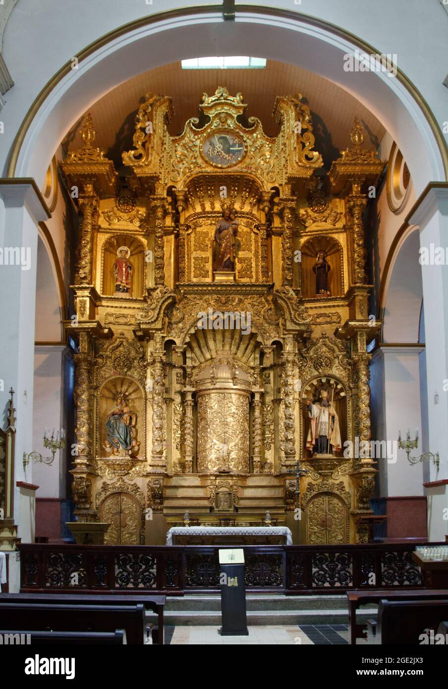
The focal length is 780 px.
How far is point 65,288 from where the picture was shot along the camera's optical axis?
17.8 metres

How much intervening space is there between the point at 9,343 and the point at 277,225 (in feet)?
28.5

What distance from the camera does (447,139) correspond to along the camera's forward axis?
1251 centimetres

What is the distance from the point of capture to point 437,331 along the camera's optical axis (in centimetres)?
1209

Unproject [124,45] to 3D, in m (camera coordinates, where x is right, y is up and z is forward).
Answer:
(-1.67, 5.02, 13.01)

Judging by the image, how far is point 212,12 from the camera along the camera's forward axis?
1309 cm

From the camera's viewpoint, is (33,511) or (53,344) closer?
(33,511)

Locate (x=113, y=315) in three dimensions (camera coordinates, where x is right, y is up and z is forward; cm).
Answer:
(-259, 69, 1816)

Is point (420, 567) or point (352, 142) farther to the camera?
point (352, 142)

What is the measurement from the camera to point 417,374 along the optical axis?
17438mm

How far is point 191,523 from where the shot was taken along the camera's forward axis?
15977mm

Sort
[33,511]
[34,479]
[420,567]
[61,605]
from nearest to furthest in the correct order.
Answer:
1. [61,605]
2. [420,567]
3. [33,511]
4. [34,479]

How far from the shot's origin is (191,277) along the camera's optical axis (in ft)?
59.8

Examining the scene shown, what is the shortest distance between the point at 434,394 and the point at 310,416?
18.8 feet

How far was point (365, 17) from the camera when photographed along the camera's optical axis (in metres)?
13.1

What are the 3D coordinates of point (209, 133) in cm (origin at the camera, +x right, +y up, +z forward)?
(-33, 498, 1827)

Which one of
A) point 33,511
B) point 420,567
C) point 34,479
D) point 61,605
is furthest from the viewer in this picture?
point 34,479

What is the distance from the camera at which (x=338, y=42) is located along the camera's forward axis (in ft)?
42.7

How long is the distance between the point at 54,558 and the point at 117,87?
11.7 m

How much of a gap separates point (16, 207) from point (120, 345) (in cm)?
642

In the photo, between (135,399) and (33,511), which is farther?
(135,399)

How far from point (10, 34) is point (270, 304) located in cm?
798

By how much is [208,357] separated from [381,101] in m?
7.35
